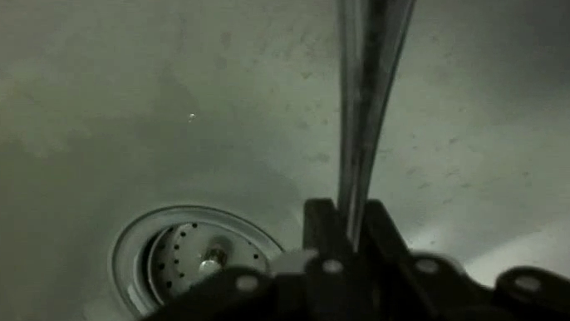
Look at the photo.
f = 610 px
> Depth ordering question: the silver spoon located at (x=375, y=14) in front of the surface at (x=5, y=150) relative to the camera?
Yes
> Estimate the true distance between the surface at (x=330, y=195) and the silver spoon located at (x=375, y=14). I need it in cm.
16.2cm
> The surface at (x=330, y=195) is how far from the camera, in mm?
296mm
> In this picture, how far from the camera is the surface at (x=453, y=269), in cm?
13.1cm
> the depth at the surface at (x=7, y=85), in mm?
289mm
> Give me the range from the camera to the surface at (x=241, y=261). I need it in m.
0.328m
